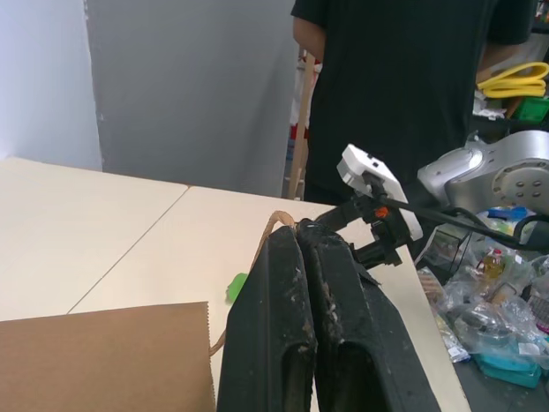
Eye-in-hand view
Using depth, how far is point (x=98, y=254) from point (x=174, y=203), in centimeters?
They're about 16.5cm apart.

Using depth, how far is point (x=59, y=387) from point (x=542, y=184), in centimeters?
They're about 34.1cm apart.

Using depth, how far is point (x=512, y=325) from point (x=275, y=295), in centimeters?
They're about 128.7cm apart.

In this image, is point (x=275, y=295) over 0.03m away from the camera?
yes

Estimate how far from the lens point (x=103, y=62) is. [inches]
About 33.4in.

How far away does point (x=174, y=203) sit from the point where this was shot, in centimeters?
About 57.1cm.

